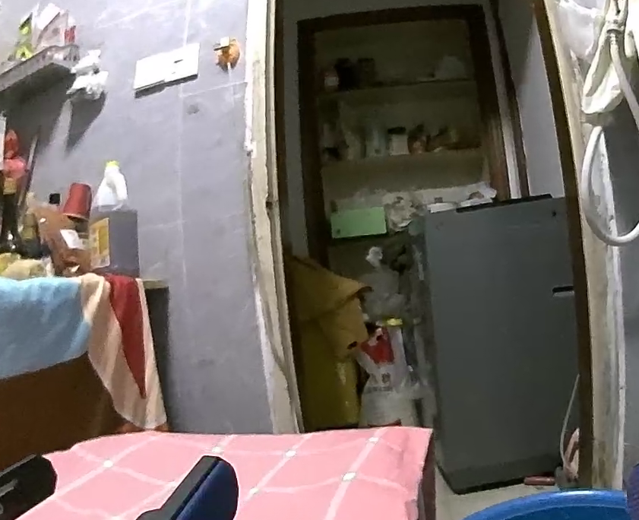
what is distance of point [266, 249] to the camera
(Unit: centimetres)
98.8
Along the viewing direction, how far away is point [371, 40], in centimetres?
230.4
What distance is point [60, 339] from the camera at, in centimetres?
62.1
Hey, which is nearer the camera, point [382, 346] or point [634, 456]?
point [634, 456]
What's nearer the camera in this picture, point [143, 106] or point [150, 496]?
point [150, 496]
I'd like to know the distance between point [634, 456] and point [60, 339]. (Unit: centimetres)
116.5
